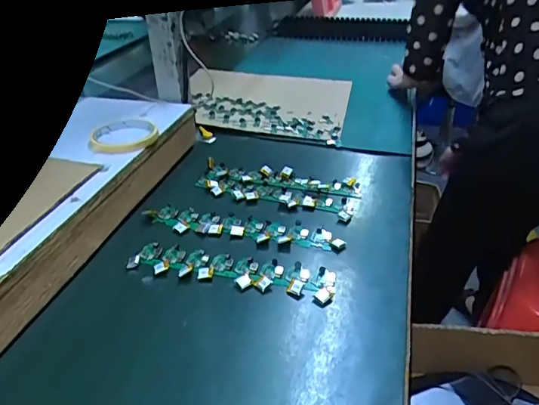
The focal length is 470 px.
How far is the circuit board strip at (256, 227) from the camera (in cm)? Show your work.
Edge pixels: (146, 216), (345, 241)
Actual span ≈ 24.5 cm
Span in pixels = √((345 − 146)² + (241 − 216)²) = 201 px
Distance = focal length × actual span / span in pixels = 470 × 24.5 / 201 = 57.3 cm
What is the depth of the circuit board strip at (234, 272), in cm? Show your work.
Edge pixels: (135, 254), (335, 290)
Actual span ≈ 22.0 cm
Span in pixels = √((335 − 135)² + (290 − 254)²) = 203 px
Distance = focal length × actual span / span in pixels = 470 × 22.0 / 203 = 50.9 cm
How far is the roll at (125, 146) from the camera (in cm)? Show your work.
Edge pixels: (89, 141), (159, 131)
Actual span ≈ 9.5 cm
Span in pixels = √((159 − 89)² + (141 − 131)²) = 71 px
Distance = focal length × actual span / span in pixels = 470 × 9.5 / 71 = 62.9 cm
